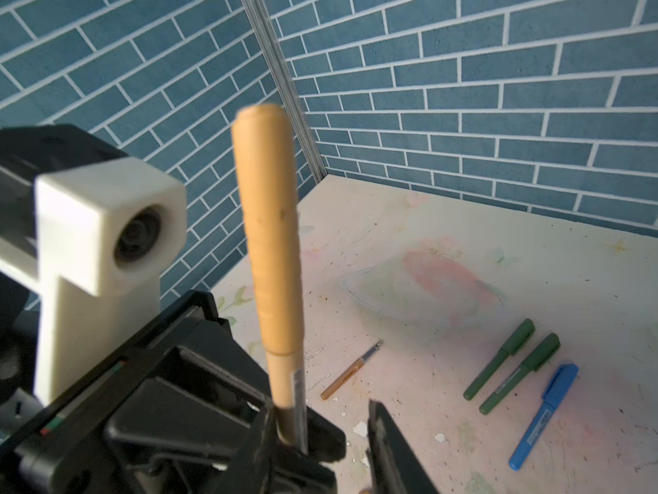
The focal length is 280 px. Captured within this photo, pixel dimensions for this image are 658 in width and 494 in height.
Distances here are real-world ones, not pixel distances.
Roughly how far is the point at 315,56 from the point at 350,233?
14.75 inches

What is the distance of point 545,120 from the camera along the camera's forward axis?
430mm

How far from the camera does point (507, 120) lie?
461mm

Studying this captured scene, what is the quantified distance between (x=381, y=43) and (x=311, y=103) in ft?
0.855

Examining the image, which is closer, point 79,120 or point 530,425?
point 530,425

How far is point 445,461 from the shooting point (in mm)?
327

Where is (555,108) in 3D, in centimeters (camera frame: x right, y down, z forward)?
(31.6, -18.2, 41.2)

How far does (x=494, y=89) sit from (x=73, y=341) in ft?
1.812

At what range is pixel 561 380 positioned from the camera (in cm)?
33.7

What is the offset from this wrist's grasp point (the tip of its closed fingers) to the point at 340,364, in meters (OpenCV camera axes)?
(0.023, 0.125, 0.356)

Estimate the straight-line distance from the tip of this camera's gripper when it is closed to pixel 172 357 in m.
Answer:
0.065

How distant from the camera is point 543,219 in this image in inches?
19.88

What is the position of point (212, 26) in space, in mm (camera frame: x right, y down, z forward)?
(-247, -434, 596)

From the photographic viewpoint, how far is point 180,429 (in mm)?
88

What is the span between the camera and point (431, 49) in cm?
46.8

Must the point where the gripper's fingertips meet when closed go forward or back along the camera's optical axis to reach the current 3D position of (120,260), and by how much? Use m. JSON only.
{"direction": "back", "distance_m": 0.017}

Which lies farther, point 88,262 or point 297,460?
point 297,460

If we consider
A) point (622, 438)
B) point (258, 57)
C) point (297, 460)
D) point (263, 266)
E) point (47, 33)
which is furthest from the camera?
point (258, 57)

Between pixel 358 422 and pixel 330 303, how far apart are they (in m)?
0.202

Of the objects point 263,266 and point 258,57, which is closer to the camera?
point 263,266

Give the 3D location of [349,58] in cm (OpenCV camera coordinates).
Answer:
(4.0, -35.3, 57.6)

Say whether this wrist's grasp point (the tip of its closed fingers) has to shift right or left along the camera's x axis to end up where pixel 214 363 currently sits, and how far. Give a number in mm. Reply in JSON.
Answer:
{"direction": "left", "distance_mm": 42}

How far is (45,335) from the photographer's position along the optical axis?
3.19 inches

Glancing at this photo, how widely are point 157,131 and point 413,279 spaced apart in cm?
58.2

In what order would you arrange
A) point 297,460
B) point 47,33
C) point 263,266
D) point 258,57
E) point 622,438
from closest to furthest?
point 263,266, point 297,460, point 622,438, point 47,33, point 258,57

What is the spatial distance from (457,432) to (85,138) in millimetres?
427

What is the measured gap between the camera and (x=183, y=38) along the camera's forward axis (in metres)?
0.563
